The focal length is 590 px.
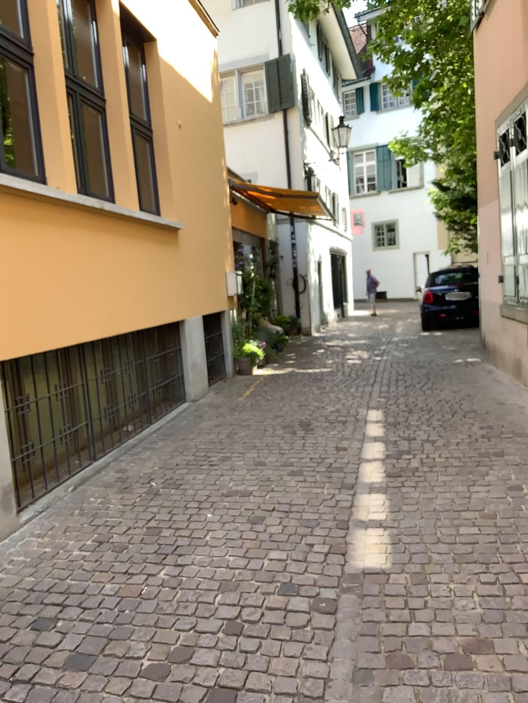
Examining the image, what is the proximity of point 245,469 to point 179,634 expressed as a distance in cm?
203

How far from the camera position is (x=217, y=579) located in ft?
9.18

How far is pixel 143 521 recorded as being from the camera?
3.52 metres

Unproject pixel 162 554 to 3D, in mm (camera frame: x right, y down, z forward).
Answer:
(-537, 1074, 3080)

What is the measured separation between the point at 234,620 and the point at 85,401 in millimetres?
2703

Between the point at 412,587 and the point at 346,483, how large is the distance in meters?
1.38

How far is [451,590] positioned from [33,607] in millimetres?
1866

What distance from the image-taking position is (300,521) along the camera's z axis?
3416 mm

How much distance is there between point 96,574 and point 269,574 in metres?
0.86

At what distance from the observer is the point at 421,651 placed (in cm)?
221

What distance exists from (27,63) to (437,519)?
4089 mm

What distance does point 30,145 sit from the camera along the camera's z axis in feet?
13.6

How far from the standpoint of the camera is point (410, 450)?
4.56 metres

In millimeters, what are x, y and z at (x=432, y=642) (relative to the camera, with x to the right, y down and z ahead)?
(634, 1117, 2244)

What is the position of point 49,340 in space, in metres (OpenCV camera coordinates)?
(-1.44, -0.06, 3.95)

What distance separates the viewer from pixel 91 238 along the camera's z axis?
15.2 feet

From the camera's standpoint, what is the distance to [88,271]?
4543mm

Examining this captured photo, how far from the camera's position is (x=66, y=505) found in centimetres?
383
